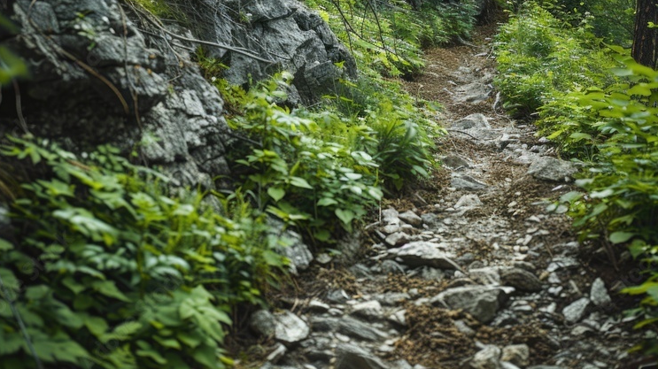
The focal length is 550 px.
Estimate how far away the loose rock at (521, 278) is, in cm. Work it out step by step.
Edges: (500, 274), (541, 286)
Actual span ≈ 28.6 cm
Apparent span = √((541 - 500)² + (286 - 274)²) = 43 px
Depth = focal length · actual span / apparent span = 550 · 28.6 / 43 = 365.8 cm
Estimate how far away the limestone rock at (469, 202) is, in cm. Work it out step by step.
Edges: (455, 203), (481, 203)
Actual span ≈ 24.0 cm
Apparent span = 481 - 455 = 26 px
Depth = focal length · actual span / apparent span = 550 · 24.0 / 26 = 507.7 cm
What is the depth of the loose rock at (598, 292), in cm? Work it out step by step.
Edges: (595, 278), (606, 305)
Actual span ≈ 17.9 cm
Apparent span = √((606 - 595)² + (305 - 278)²) = 29 px
Depth = focal length · actual span / apparent span = 550 · 17.9 / 29 = 339.5 cm
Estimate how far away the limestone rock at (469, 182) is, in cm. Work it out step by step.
Edges: (450, 183), (487, 185)
Actual span ≈ 36.3 cm
Apparent span = √((487 - 450)² + (185 - 183)²) = 37 px
Depth = focal length · actual span / apparent span = 550 · 36.3 / 37 = 539.6 cm
